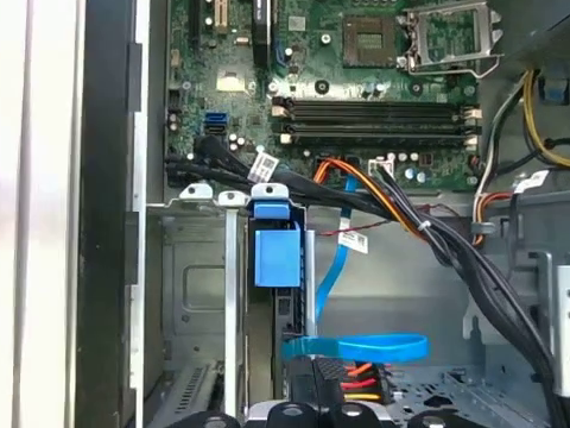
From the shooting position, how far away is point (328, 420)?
120 millimetres

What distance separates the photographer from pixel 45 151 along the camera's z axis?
0.373 meters

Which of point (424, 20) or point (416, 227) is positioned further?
point (424, 20)

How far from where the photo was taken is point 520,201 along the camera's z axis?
0.303m

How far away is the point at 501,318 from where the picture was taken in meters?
0.258

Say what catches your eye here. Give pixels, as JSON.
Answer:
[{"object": "blue data cable", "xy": [358, 347]}]

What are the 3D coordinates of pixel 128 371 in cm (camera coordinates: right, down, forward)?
(-6.7, 6.8, 20.4)

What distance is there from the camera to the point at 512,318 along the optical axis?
0.858 ft

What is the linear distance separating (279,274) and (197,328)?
0.174 metres

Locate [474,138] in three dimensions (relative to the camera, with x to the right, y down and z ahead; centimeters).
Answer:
(14.1, -5.6, 34.8)

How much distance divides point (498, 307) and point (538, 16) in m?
0.190

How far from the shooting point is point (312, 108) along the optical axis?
0.360 metres

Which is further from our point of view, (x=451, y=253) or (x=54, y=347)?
(x=54, y=347)

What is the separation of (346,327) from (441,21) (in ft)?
0.839

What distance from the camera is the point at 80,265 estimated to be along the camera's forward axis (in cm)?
19.9

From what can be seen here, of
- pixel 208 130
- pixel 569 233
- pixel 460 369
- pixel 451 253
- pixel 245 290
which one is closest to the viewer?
pixel 245 290

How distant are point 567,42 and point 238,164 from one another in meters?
0.234

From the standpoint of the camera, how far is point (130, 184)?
0.672ft
